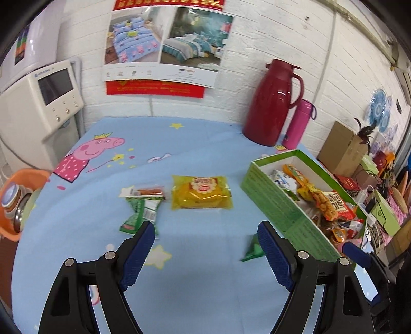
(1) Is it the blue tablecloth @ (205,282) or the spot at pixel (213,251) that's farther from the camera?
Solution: The spot at pixel (213,251), it's more distant.
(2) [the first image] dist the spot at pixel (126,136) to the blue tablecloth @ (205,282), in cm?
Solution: Roughly 42.5 cm in a straight line.
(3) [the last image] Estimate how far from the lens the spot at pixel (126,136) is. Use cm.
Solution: 41.4 cm, roughly.
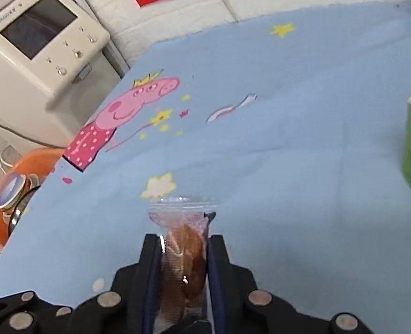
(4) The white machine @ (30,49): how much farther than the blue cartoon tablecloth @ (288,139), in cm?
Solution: The white machine @ (30,49) is farther by 19.6 cm.
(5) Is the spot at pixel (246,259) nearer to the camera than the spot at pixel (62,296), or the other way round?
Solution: The spot at pixel (246,259) is nearer.
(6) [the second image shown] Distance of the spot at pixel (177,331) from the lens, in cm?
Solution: Somewhere near 8.8 cm.
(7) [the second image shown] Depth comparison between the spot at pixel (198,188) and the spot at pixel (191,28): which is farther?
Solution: My answer is the spot at pixel (191,28).
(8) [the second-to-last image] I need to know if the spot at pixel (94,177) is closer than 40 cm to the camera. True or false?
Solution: True.
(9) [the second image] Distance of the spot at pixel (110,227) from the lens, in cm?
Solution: The camera is 27.9 cm from the spot at pixel (110,227).
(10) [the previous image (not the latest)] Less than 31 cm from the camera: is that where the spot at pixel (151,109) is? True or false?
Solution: False.
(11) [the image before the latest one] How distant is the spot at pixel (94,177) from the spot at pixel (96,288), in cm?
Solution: My estimate is 22.7 cm.
